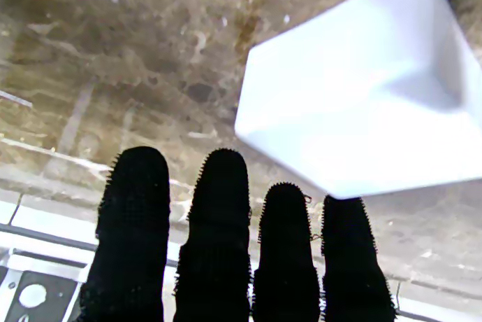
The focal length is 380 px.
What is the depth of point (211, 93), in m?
0.147
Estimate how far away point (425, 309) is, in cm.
54.1
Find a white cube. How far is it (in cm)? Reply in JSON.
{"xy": [367, 96], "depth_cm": 8.4}
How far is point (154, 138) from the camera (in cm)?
19.1
